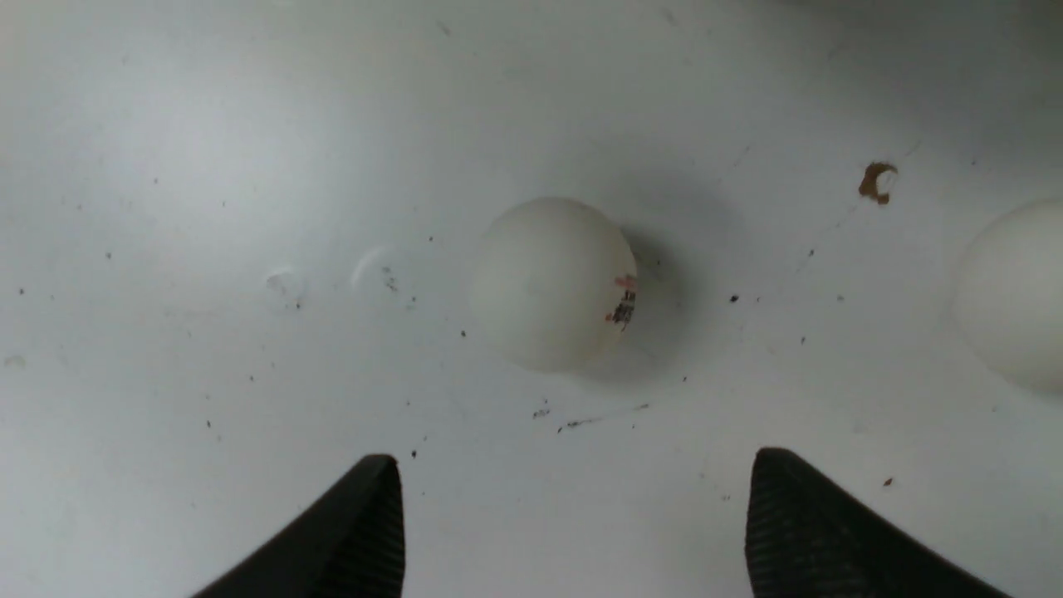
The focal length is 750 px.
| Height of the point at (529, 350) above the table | 31 mm. |
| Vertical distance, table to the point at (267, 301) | 0 mm. |
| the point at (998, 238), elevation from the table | 26 mm. |
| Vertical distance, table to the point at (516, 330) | 33 mm. |
